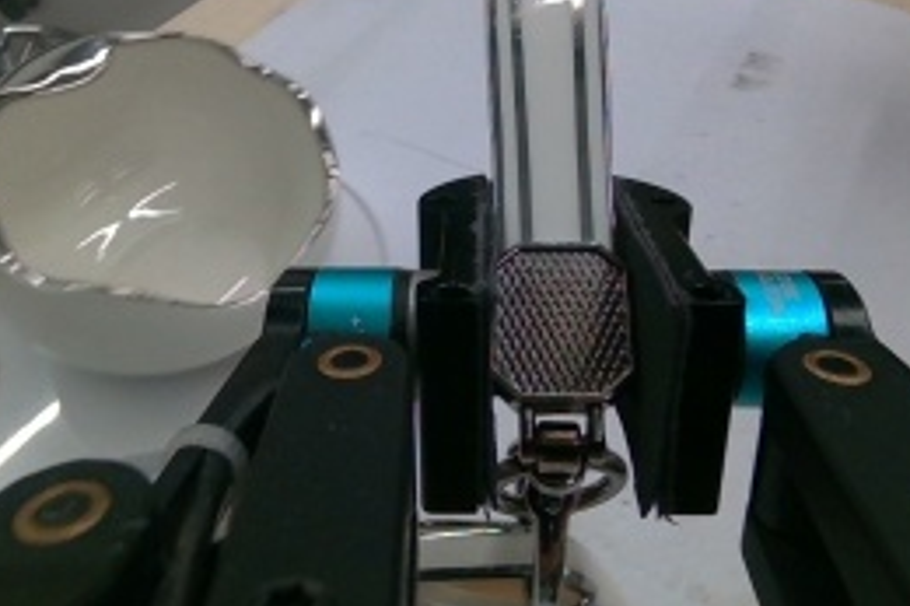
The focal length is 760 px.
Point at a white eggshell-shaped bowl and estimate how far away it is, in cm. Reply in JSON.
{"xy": [145, 166], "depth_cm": 31.3}
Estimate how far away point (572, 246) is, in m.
0.086
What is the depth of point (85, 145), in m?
0.290
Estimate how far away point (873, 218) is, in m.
0.408
